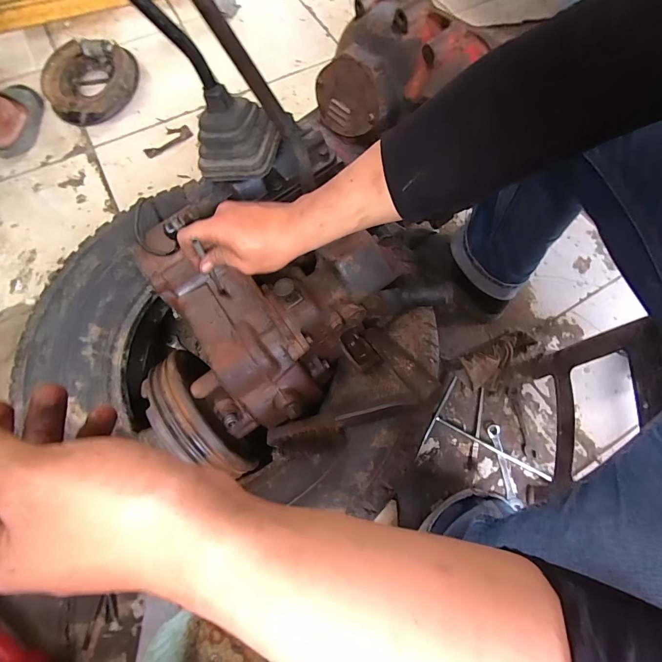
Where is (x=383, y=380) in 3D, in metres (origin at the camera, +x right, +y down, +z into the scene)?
(0.083, 0.078, 0.577)

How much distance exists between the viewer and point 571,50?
0.24 metres

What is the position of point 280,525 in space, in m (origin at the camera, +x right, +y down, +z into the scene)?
(-0.023, 0.088, 0.166)

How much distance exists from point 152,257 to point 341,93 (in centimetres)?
37.5

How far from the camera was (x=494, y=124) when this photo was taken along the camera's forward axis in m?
0.28

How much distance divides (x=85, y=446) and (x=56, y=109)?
122.0 cm

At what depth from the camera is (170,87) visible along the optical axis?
1.09 meters

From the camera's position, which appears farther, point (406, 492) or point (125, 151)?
point (125, 151)

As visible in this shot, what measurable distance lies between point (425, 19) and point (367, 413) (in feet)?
1.73

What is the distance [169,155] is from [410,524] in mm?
1055

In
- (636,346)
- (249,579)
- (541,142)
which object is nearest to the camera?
(249,579)

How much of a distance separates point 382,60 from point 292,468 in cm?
59.6

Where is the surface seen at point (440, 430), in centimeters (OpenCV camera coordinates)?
(21.4, 19.4, 71.4)

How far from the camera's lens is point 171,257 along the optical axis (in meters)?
0.53

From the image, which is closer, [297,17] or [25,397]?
[25,397]

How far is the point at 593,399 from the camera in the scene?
0.73m

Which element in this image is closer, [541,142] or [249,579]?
[249,579]

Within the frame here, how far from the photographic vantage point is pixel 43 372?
0.56 metres

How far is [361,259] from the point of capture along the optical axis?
0.51 meters

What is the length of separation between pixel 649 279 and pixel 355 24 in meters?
0.53

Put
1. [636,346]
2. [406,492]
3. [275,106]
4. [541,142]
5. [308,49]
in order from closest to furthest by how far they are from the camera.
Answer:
[541,142] → [275,106] → [636,346] → [406,492] → [308,49]

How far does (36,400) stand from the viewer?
7.94 inches

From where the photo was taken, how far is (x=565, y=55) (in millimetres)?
242
